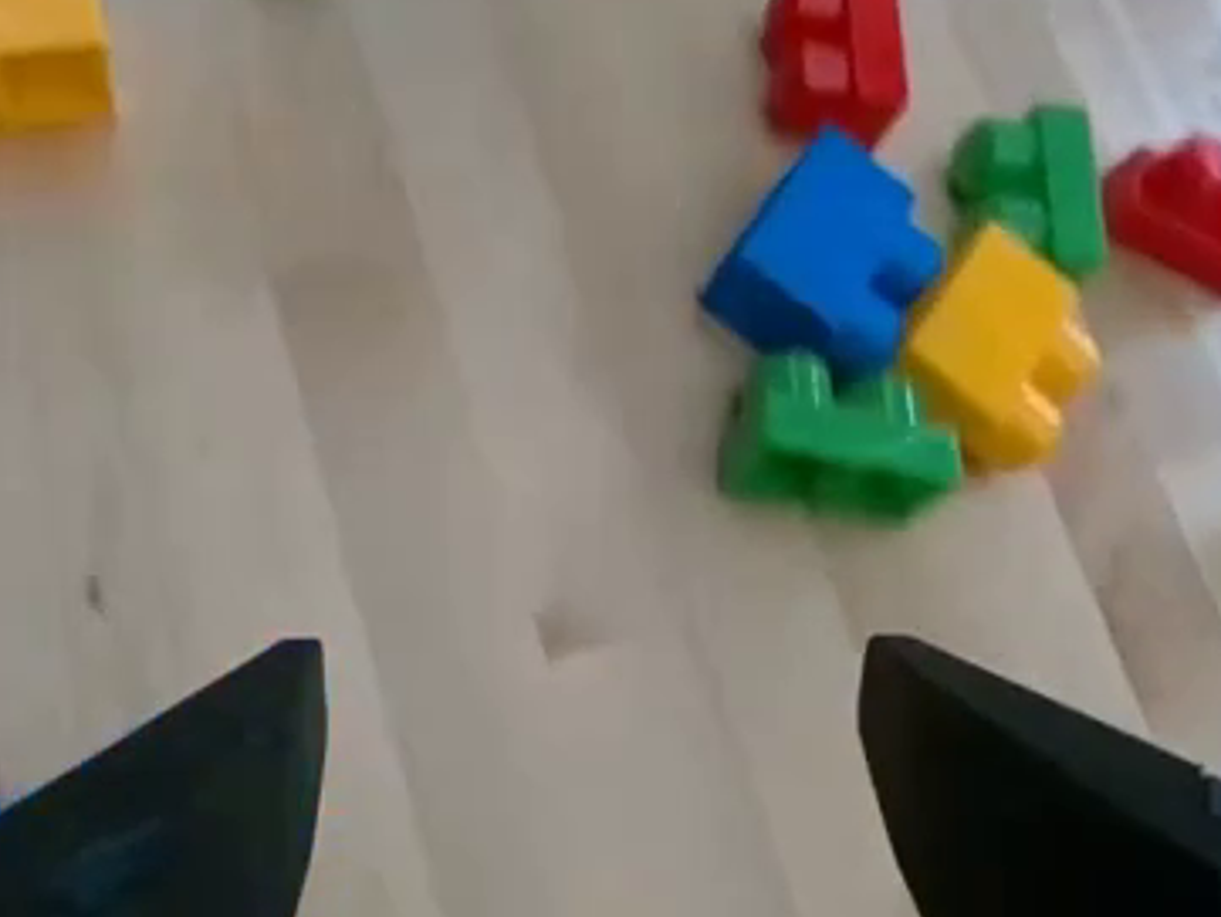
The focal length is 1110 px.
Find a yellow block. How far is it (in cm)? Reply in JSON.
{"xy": [999, 356], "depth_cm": 33.9}
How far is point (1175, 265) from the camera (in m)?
0.411
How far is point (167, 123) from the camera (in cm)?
32.5
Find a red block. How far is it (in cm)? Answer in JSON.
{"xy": [833, 32], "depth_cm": 37.6}
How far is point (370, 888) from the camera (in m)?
0.275
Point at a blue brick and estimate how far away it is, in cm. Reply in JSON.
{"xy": [826, 269], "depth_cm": 33.3}
